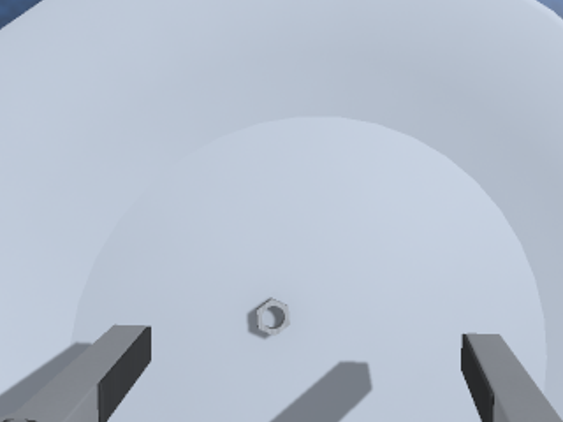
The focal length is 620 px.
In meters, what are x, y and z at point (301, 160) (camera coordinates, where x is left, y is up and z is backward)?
(-0.007, 0.016, -0.202)

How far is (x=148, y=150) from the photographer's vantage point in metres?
0.194

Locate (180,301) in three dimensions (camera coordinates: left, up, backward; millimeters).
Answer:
(30, -27, -195)

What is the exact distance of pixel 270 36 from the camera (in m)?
0.194

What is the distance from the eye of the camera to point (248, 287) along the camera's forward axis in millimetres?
198

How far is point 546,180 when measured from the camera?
20.5 cm

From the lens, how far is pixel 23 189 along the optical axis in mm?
184

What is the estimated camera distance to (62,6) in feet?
0.578

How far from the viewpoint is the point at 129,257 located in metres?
0.194

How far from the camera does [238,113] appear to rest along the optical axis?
7.81 inches

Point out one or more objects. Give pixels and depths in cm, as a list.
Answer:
- plate [312, 192]: 20.1 cm
- nut [284, 320]: 19.4 cm
